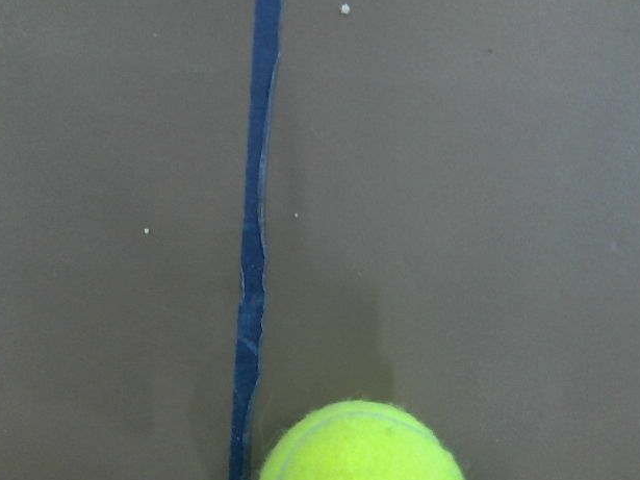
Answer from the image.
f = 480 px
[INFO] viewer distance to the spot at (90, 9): 17 cm
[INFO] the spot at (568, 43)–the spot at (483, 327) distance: 12 cm
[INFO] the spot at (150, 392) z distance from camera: 18 cm
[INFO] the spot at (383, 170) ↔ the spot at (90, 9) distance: 12 cm
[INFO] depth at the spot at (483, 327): 19 cm
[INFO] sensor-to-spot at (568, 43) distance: 19 cm
